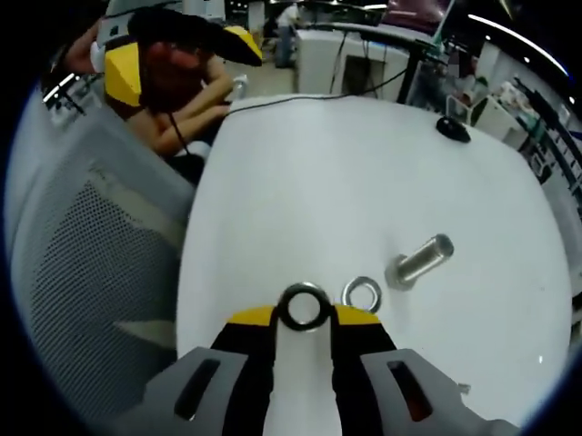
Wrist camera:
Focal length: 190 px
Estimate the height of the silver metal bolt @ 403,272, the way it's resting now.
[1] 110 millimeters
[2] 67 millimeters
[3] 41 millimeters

[2] 67 millimeters

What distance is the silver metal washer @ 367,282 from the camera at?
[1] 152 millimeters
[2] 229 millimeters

[1] 152 millimeters

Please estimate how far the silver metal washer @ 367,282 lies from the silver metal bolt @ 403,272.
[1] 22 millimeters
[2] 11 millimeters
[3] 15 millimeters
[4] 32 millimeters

[4] 32 millimeters

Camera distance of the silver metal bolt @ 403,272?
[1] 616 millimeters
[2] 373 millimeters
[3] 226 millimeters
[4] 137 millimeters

[4] 137 millimeters

